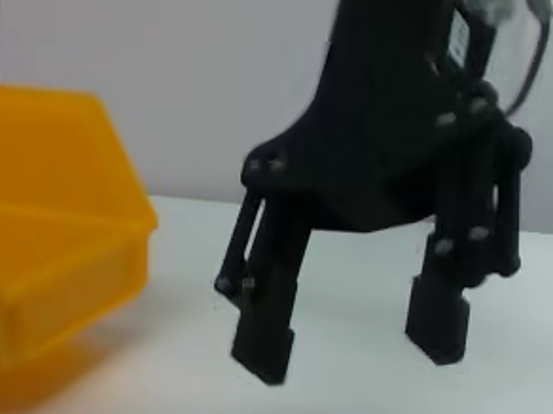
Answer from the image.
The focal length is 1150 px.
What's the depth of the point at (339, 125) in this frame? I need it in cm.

37.3

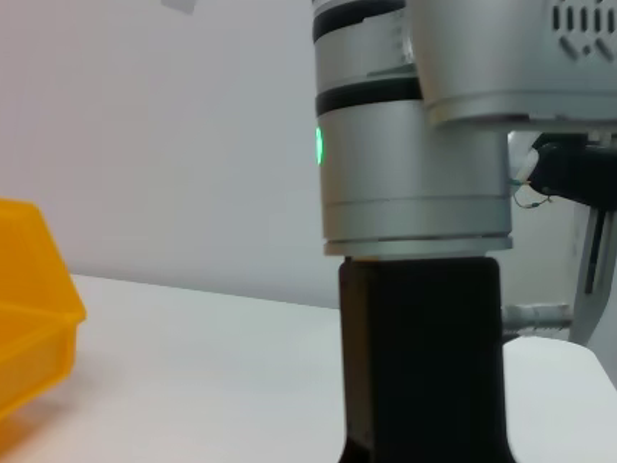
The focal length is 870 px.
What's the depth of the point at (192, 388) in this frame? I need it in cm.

57.9

